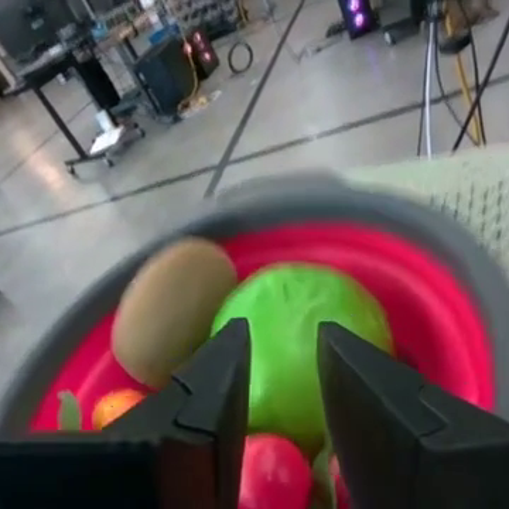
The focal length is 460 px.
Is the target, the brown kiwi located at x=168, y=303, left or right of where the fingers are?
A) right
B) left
B
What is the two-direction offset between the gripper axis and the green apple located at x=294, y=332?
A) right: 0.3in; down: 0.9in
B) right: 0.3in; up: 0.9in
A
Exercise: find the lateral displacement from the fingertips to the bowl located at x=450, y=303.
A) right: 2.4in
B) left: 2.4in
A
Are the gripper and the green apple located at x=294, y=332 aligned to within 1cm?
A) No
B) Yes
A
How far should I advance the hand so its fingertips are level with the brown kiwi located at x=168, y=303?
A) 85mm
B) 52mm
A
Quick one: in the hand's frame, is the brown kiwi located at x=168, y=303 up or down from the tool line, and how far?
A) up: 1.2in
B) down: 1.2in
B
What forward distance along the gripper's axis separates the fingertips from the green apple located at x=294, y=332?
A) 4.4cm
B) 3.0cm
A
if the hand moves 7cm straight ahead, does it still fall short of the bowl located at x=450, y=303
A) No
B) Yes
A
